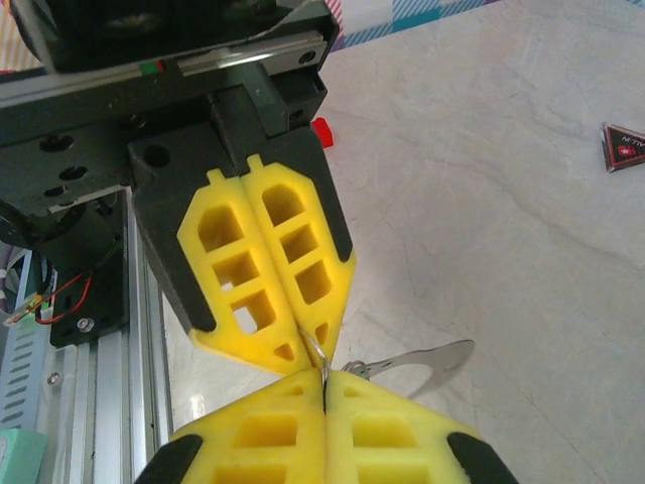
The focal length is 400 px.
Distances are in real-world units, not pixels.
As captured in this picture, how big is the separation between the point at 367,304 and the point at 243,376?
0.388 feet

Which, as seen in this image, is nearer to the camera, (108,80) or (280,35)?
(108,80)

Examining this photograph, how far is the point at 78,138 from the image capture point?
8.8 cm

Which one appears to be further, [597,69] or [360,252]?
[597,69]

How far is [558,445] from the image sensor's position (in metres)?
0.26

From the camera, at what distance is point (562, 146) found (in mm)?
414

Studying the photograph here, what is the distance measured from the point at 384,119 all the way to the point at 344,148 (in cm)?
6.9

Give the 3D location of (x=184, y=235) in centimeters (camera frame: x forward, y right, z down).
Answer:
(9.3, -3.1, -0.2)

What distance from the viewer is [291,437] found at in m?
0.07

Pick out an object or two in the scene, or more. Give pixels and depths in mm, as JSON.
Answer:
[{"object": "plate", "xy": [418, 361], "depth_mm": 304}]

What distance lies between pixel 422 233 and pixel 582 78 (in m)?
0.31

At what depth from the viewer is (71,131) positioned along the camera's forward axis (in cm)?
8.5

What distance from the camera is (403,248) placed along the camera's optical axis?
0.37 meters

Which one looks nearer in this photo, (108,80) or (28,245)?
(108,80)

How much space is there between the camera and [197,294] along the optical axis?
0.312 feet

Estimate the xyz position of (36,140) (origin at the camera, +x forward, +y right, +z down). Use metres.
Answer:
(0.082, -0.059, -0.022)

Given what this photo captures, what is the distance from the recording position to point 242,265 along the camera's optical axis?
4.15 inches

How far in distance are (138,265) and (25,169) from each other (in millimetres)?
337
